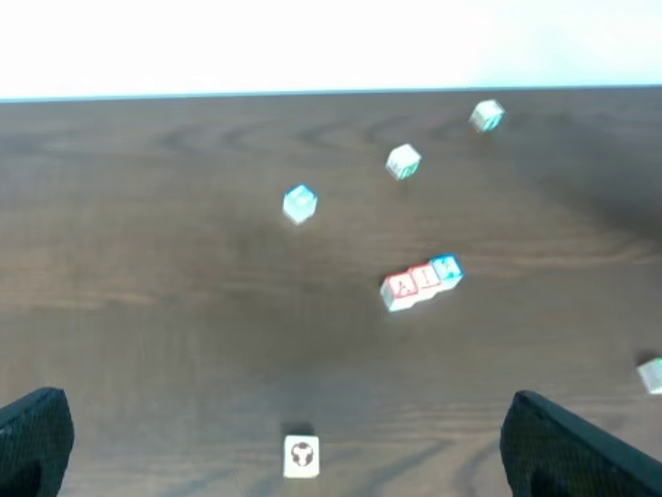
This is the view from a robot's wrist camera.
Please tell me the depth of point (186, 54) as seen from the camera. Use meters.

Somewhere near 0.677 m.

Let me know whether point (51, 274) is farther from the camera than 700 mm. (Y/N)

N

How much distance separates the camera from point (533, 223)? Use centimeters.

65.4 cm or so.

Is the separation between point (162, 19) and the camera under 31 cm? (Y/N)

N

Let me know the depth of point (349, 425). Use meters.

The camera is 0.471 m from point (349, 425).

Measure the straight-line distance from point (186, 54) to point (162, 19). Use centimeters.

The distance is about 5.9 cm.

